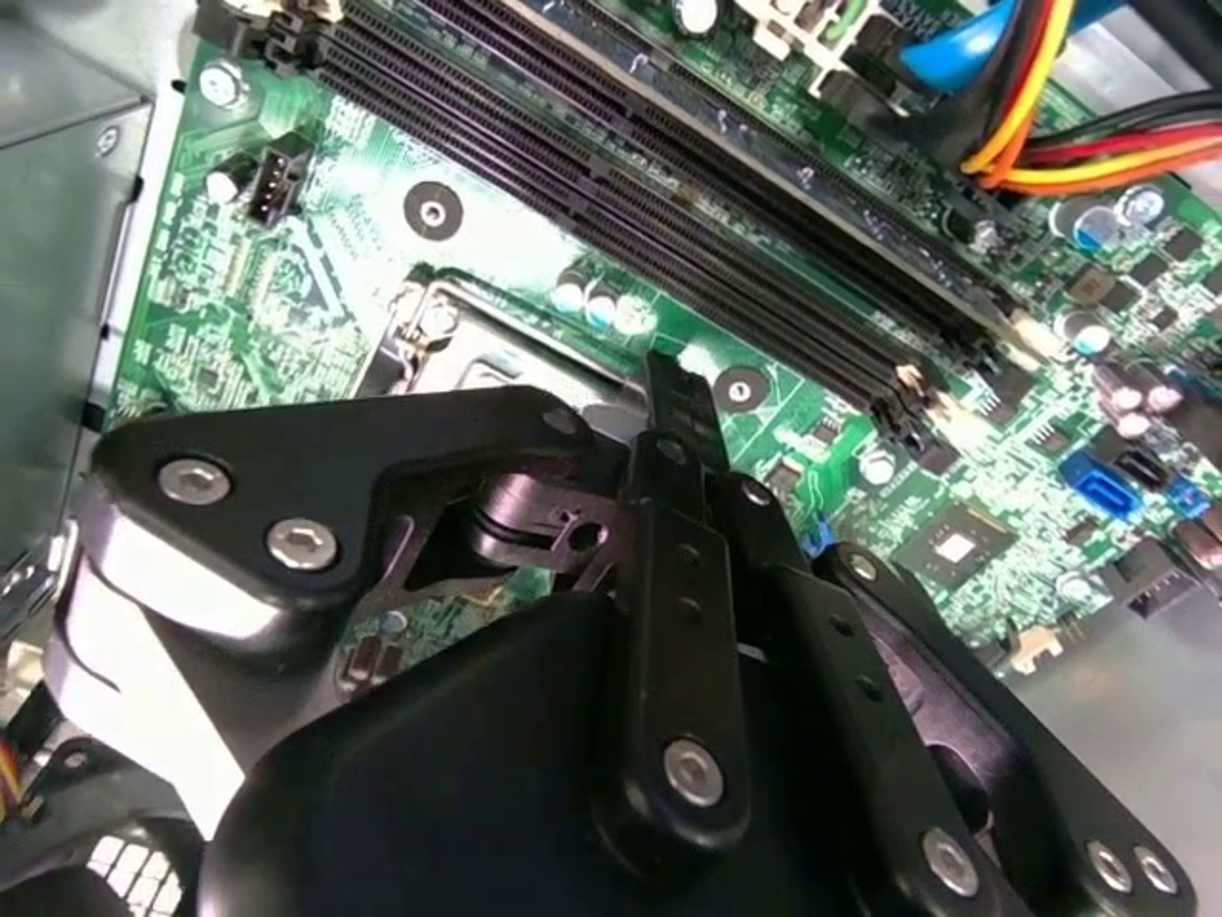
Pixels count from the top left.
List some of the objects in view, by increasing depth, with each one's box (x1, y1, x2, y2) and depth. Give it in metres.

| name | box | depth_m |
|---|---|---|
| yellow cable | [962, 0, 1075, 174] | 0.087 |
| yellow cable | [1004, 138, 1220, 185] | 0.105 |
| black RAM slot | [351, 0, 989, 355] | 0.127 |
| cylindrical capacitor | [1048, 195, 1121, 252] | 0.137 |
| black RAM slot | [319, 50, 886, 409] | 0.140 |
| cylindrical capacitor | [1115, 183, 1167, 227] | 0.140 |
| cylindrical capacitor | [204, 153, 258, 204] | 0.140 |
| black chip | [1165, 227, 1203, 262] | 0.145 |
| black chip | [1128, 254, 1169, 287] | 0.147 |
| black chip | [1065, 264, 1117, 308] | 0.148 |
| cylindrical capacitor | [1054, 309, 1113, 357] | 0.148 |
| black chip | [1100, 283, 1140, 313] | 0.150 |
| cylindrical capacitor | [1092, 363, 1144, 413] | 0.151 |
| green motherboard | [111, 0, 1222, 661] | 0.158 |
| cylindrical capacitor | [1172, 522, 1222, 571] | 0.176 |
| black chip | [1064, 520, 1098, 548] | 0.184 |
| black chip | [894, 502, 1016, 590] | 0.189 |

